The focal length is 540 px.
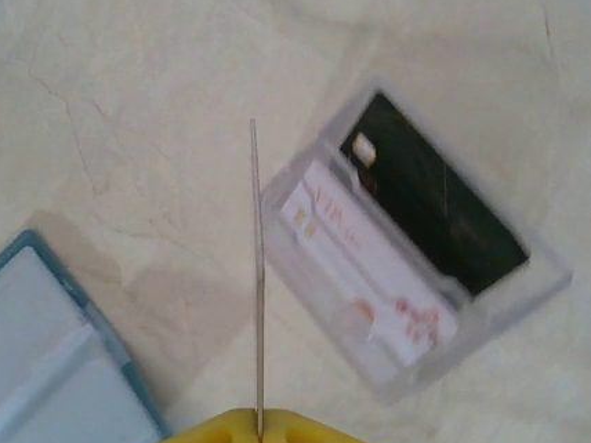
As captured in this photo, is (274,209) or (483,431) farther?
(274,209)

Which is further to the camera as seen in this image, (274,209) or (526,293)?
(274,209)

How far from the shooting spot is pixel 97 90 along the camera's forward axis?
30.6cm

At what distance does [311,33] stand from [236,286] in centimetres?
14.0

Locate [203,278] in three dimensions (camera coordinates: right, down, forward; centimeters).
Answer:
(-4.7, 2.9, 27.5)

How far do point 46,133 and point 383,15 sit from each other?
0.652 ft

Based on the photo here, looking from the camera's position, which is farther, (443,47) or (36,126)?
(36,126)

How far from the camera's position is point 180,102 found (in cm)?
29.7

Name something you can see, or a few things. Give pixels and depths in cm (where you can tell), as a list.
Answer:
- card holder (37, 345): 26.9 cm
- clear tray (548, 273)

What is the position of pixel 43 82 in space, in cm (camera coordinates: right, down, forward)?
(-15.0, -8.3, 31.3)

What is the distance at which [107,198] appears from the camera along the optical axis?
29.2 cm

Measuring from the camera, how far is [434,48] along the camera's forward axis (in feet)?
0.924

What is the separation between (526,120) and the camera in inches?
10.55

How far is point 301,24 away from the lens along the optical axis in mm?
295

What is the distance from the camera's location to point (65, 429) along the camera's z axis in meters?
0.258

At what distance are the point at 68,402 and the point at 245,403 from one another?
8.9 cm

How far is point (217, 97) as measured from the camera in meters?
0.294

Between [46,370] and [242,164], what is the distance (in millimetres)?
146
